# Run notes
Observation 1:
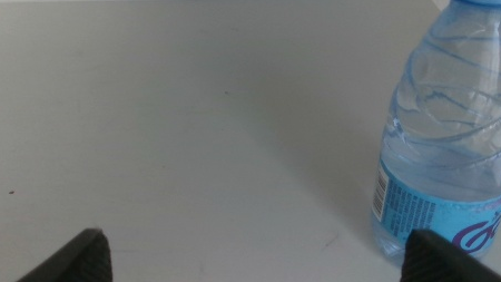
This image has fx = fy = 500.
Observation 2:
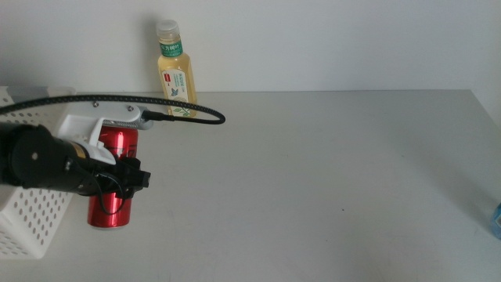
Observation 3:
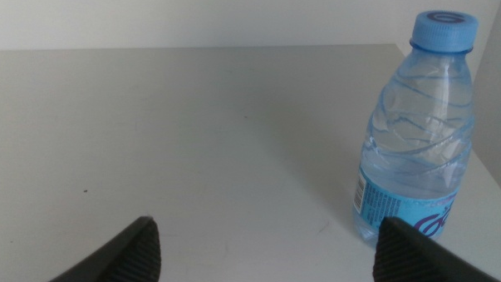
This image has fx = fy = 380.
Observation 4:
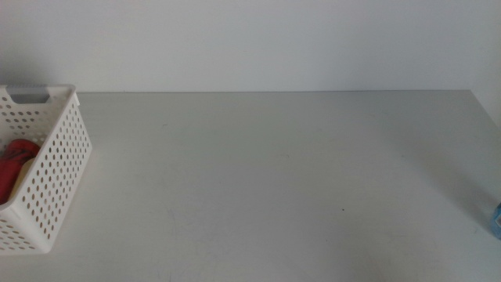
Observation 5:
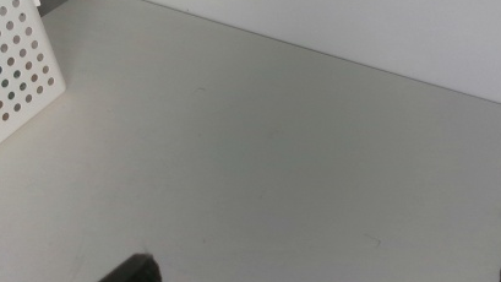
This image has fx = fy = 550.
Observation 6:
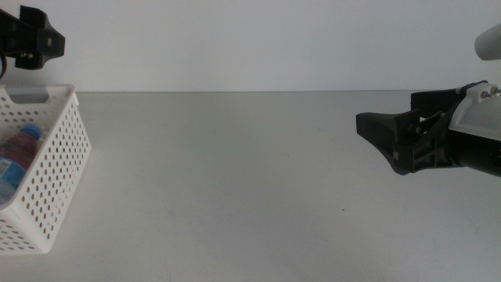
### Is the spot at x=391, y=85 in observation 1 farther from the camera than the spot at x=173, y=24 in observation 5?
nope

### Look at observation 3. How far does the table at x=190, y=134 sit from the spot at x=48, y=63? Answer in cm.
30.7

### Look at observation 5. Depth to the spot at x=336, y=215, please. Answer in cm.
47.5

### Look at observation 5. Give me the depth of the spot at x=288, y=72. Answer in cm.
62.8

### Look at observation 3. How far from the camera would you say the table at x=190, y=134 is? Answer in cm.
41.1

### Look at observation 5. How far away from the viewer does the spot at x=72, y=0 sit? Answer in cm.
80.1

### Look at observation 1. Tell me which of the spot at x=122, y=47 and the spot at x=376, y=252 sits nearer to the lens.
spot at x=376, y=252

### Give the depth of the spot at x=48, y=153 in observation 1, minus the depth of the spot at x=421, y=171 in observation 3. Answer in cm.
14.3

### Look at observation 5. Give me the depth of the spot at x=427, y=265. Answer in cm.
42.8

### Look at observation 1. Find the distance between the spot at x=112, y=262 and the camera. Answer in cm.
29.0

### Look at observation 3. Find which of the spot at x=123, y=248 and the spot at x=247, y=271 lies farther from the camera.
spot at x=247, y=271

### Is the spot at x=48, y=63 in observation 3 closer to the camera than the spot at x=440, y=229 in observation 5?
nope

